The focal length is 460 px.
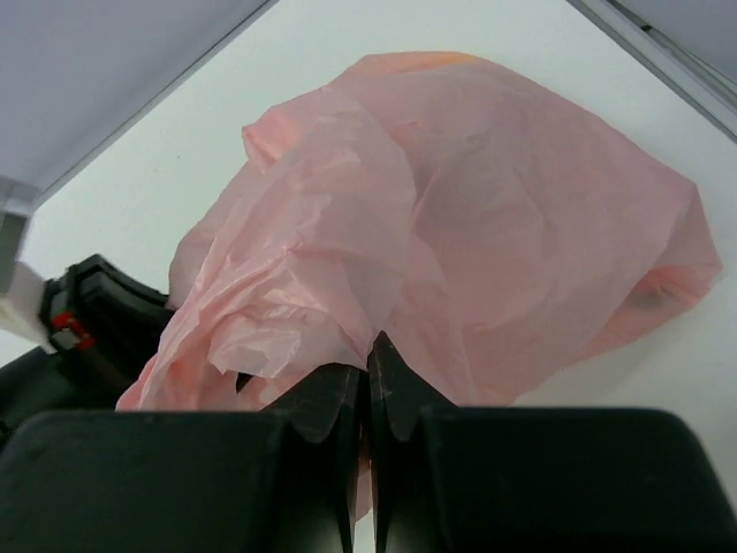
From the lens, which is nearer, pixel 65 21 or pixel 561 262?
pixel 561 262

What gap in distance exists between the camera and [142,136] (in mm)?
546

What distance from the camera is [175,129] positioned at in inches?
20.69

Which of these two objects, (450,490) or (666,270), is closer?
(450,490)

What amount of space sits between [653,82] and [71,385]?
16.62 inches

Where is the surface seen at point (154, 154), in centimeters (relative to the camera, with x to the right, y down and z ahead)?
(-24.5, -14.0, 52.7)

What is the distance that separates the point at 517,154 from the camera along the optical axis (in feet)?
1.082

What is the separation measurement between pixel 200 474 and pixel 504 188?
1.041ft

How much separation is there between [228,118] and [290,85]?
8.0 centimetres

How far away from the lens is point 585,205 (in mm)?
318

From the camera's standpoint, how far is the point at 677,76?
33.0 centimetres

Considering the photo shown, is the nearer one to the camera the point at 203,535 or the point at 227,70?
the point at 203,535

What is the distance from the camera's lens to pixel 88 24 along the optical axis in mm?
500

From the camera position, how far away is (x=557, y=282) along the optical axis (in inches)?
11.68

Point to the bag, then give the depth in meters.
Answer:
[461, 230], 0.309 meters

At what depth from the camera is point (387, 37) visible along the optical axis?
440 mm

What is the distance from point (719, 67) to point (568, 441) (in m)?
0.411

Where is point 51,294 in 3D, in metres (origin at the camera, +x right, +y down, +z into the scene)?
(-0.146, 0.009, 0.209)
